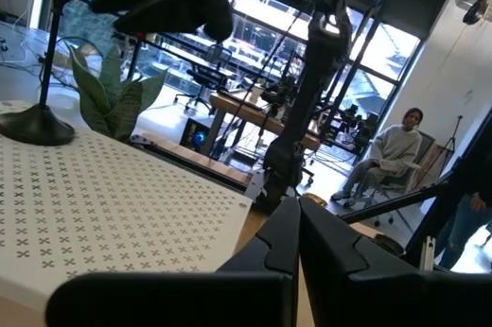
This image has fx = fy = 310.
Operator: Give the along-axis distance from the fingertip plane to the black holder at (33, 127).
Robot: Roughly 20 centimeters.
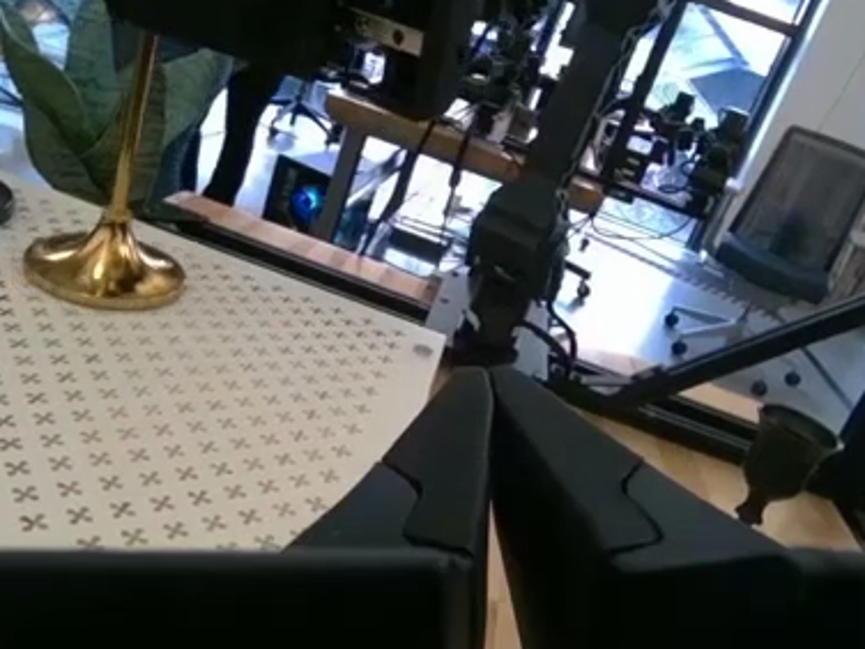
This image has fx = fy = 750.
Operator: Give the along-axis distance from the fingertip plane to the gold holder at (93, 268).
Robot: Roughly 20 centimeters.
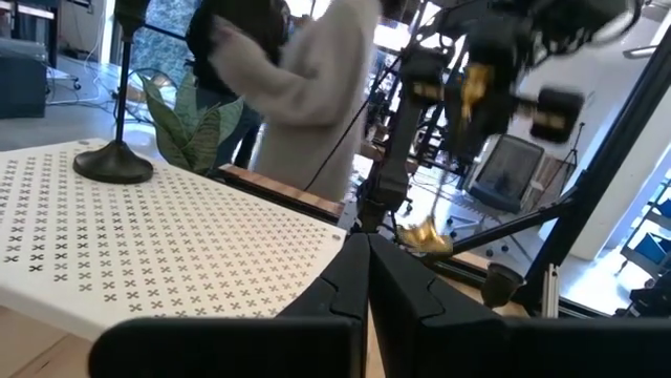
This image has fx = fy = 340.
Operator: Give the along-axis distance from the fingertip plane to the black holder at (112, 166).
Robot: Roughly 22 centimeters.
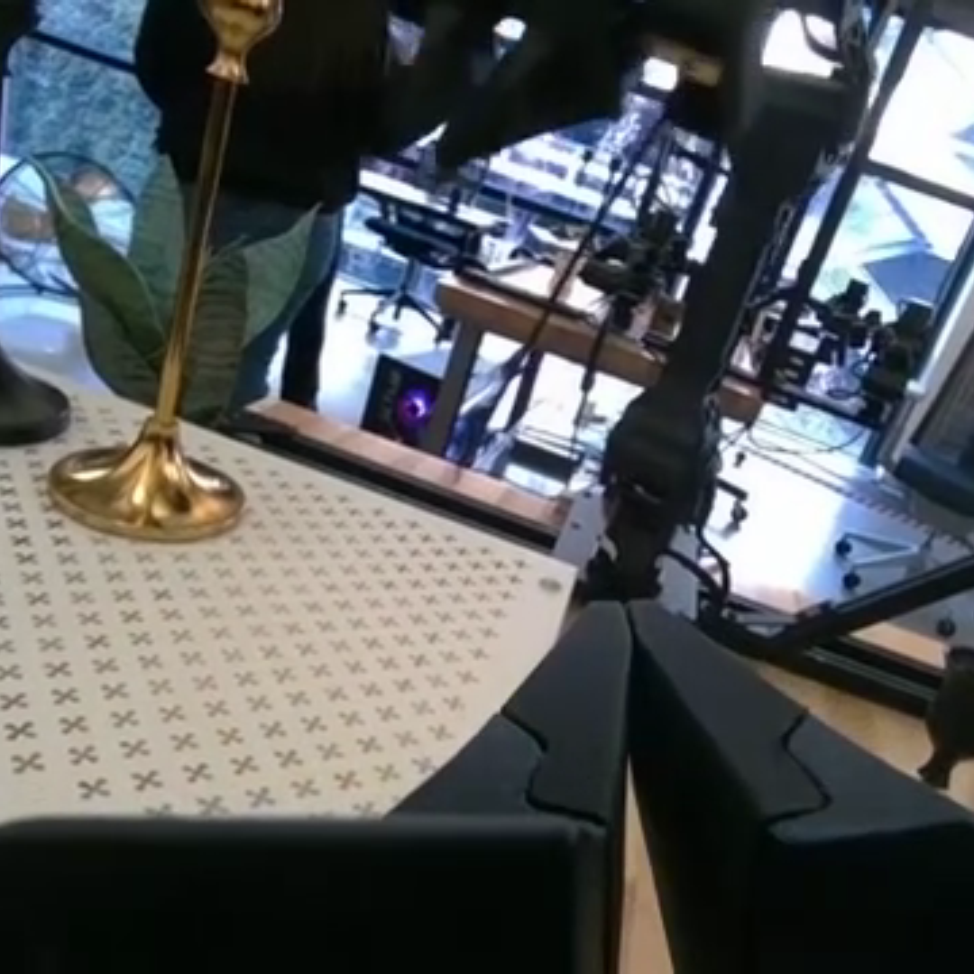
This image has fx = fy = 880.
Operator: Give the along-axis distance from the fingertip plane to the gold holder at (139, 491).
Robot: Roughly 20 centimeters.
